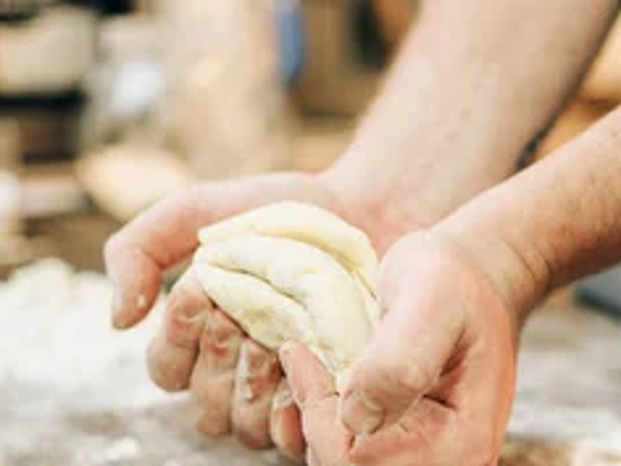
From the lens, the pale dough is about 88 centimetres away.
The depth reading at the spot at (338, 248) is 92 centimetres.
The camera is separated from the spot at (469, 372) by 85 centimetres.
